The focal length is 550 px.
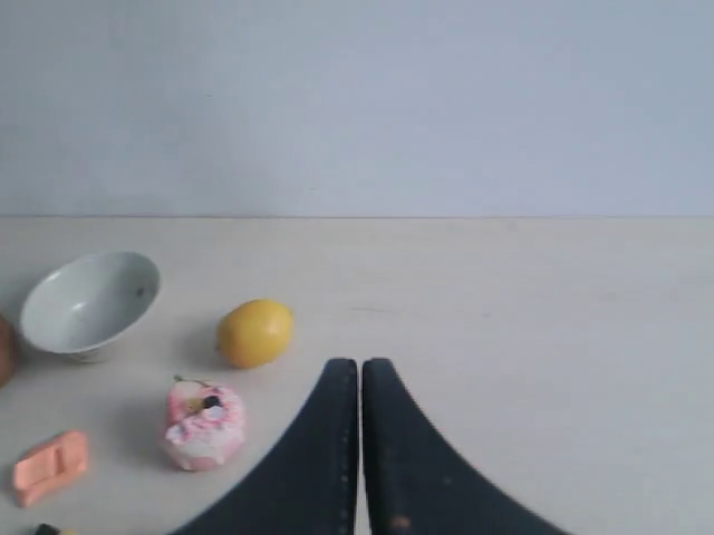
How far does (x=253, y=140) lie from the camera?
0.587 metres

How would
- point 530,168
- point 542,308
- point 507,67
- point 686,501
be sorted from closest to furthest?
point 686,501 → point 507,67 → point 542,308 → point 530,168

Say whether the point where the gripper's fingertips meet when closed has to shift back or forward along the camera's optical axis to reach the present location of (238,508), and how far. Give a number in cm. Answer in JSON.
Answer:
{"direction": "back", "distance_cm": 5.5}

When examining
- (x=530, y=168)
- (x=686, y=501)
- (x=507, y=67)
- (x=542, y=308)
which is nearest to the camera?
(x=686, y=501)

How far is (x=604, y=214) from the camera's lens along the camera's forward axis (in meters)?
0.630

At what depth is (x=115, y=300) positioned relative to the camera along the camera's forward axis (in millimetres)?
581

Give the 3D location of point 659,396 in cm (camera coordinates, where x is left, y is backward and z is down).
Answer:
(-26.1, -47.6, 12.9)

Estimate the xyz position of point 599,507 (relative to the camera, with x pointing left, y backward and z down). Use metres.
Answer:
(-0.182, -0.414, 0.196)

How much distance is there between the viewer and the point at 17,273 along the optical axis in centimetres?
63.1

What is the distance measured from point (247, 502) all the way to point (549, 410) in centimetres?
45.7

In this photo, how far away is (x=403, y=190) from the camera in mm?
621

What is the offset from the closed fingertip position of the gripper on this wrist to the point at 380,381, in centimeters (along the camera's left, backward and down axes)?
(-0.3, 1.8, -0.9)

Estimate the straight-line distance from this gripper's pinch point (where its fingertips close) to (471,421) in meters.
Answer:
0.381

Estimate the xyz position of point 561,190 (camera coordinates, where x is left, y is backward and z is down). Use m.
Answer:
(-0.227, -0.607, -0.061)

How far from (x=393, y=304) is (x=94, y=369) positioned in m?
0.296

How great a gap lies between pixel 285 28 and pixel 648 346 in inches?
17.33

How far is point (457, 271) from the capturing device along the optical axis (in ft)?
1.941

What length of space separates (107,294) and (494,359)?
39.9 centimetres

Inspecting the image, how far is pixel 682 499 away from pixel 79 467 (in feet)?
1.538

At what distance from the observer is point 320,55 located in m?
0.509

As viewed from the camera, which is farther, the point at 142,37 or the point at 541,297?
the point at 541,297

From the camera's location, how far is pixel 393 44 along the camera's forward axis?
19.52 inches

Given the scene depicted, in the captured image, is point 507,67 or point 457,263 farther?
point 457,263

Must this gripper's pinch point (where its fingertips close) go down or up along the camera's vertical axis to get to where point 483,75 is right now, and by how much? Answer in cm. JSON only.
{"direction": "up", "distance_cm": 19.2}

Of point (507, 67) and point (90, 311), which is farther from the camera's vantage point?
point (90, 311)

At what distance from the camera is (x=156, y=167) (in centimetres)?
62.4

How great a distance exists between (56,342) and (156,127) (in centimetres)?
23.7
